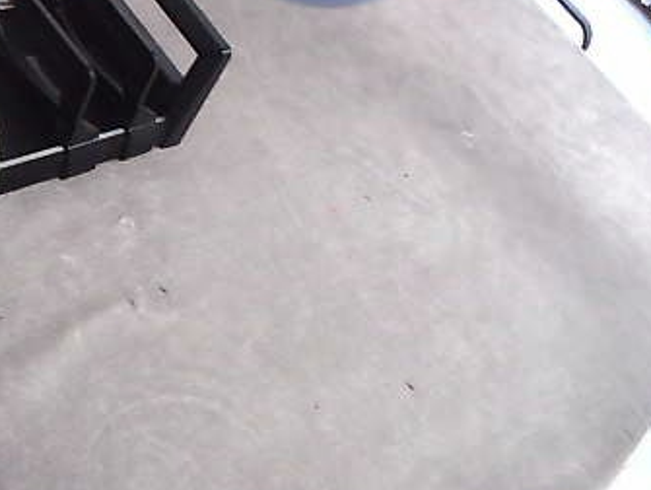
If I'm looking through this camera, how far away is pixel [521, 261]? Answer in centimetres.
69.1cm
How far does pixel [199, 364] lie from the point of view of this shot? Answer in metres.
0.465m
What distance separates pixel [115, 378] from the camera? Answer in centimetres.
43.1cm
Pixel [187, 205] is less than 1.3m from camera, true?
yes
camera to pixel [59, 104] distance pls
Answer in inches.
18.9in
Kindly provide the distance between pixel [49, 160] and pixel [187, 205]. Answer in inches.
3.7in
